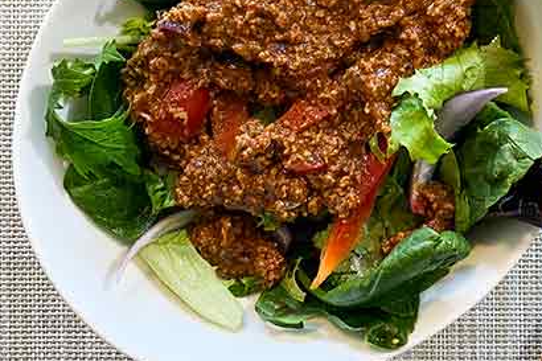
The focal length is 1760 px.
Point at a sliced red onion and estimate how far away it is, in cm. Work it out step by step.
Location: (451, 128)
Edges: (407, 205), (483, 87)
Apparent size = √((483 − 407)² + (205 − 87)²) = 140 px
Physical size ≈ 4.7 cm
Depth = focal length × physical size ÷ apparent size = 1760 × 4.7 ÷ 140 = 59.1 cm
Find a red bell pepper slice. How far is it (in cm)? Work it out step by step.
Location: (354, 220)
Edges: (316, 287), (391, 156)
Apparent size = √((391 − 316)² + (287 − 156)²) = 151 px
Physical size ≈ 5.1 cm
Depth = focal length × physical size ÷ apparent size = 1760 × 5.1 ÷ 151 = 59.4 cm
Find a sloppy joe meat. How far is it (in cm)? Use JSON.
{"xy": [284, 81], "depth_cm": 59.3}
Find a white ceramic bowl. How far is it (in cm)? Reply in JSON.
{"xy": [139, 290], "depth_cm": 60.3}
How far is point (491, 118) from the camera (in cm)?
59.3
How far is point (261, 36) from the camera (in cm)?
59.0
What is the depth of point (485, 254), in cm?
59.6
